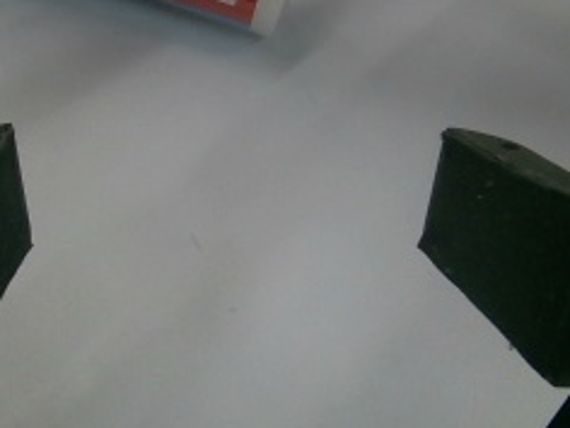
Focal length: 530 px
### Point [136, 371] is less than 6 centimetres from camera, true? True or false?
False

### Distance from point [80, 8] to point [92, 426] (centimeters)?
Roughly 16.3 centimetres

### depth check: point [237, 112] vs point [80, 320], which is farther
Point [237, 112]

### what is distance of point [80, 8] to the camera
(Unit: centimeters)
Roughly 20.8 centimetres

